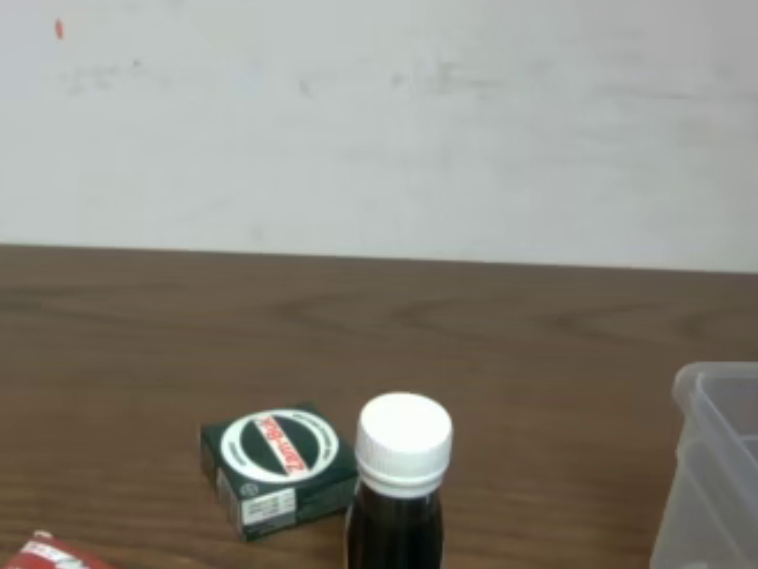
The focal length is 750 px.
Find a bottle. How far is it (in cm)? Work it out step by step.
Pixel: (406, 431)
Edge pixels: (347, 542), (441, 549)
Size in pixels = sqrt((441 - 347)**2 + (549 - 542)**2) = 94 px
Actual size ~ 3.1 cm
Depth = focal length * actual size / size in pixels = 750 * 3.1 / 94 = 24.7 cm
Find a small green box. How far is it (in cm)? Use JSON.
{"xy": [277, 457], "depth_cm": 35.0}
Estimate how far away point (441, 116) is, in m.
0.560
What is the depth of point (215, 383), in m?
0.453
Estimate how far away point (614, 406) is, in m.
0.449
